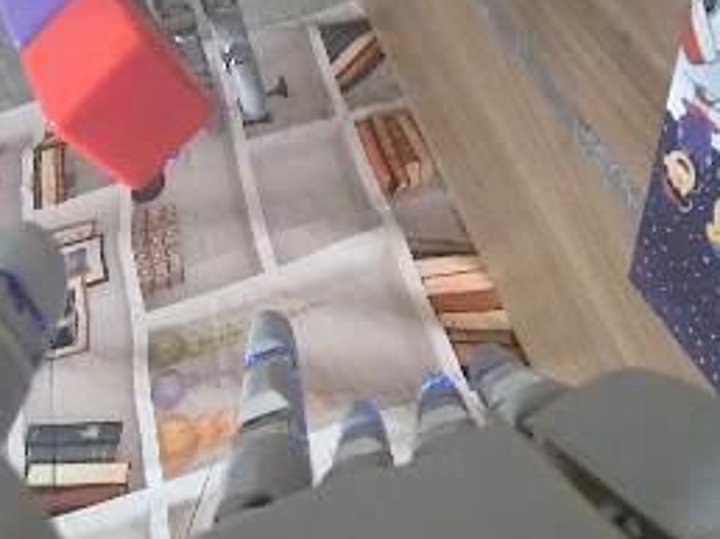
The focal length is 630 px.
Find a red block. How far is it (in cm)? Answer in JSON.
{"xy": [124, 101], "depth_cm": 19.7}
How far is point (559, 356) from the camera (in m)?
0.522
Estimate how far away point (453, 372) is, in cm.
61.8
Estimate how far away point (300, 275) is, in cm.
71.3
